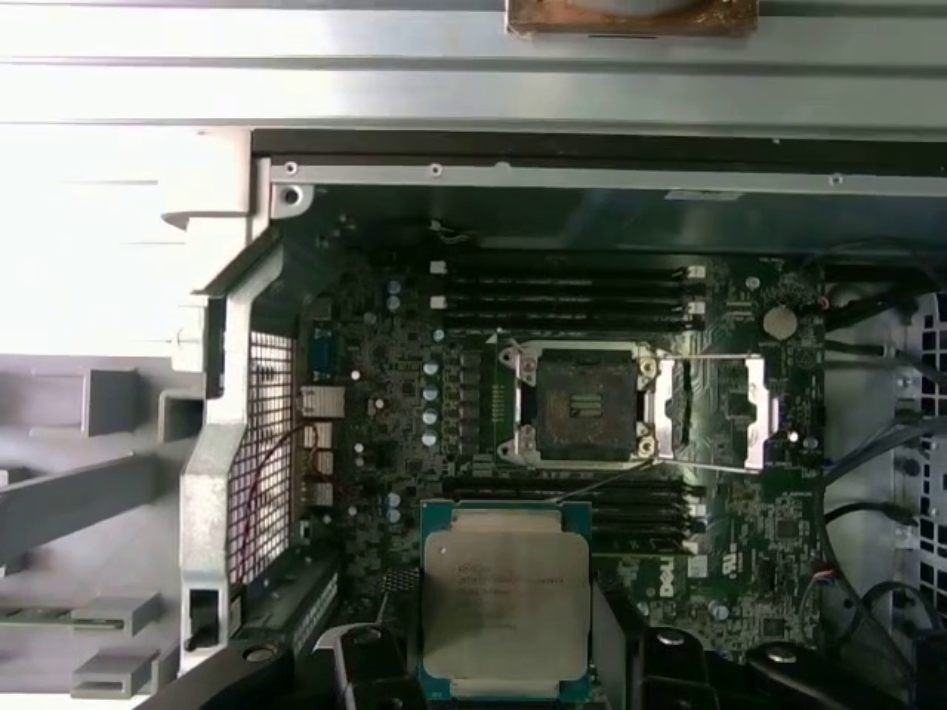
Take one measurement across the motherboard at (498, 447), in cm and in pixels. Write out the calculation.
Physical size ≈ 30.0 cm
Edges: (305, 440), (821, 459)
Size in pixels = √((821 − 305)² + (459 − 440)²) = 516 px
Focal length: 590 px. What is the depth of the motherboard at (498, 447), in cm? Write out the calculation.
Distance = focal length × physical size ÷ size in pixels = 590 × 30.0 ÷ 516 = 34.3 cm
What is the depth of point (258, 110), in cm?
37.4
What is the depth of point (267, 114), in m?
0.374
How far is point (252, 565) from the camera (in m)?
0.256
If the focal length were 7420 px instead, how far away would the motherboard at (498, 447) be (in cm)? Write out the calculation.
Distance = focal length × physical size ÷ size in pixels = 7420 × 30.0 ÷ 516 = 431.4 cm
